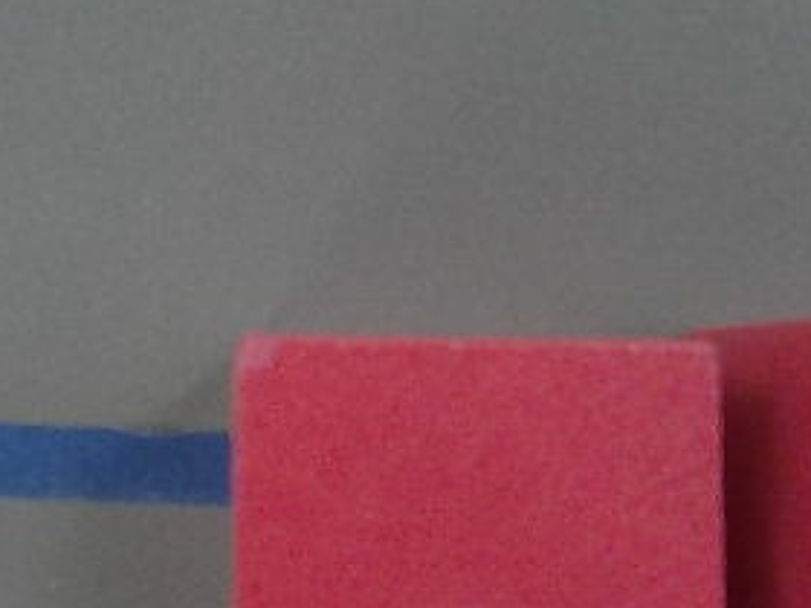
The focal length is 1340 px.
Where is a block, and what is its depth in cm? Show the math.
Position in the image: (482, 519)
Edge pixels: (236, 589), (719, 589)
Size in the image = 719 - 236 = 483 px
True size: about 4.8 cm
Distance = focal length * true size / size in the image = 1340 * 4.8 / 483 = 13.3 cm
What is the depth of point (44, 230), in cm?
18.3
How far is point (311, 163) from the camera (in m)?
0.18
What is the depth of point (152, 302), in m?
0.18
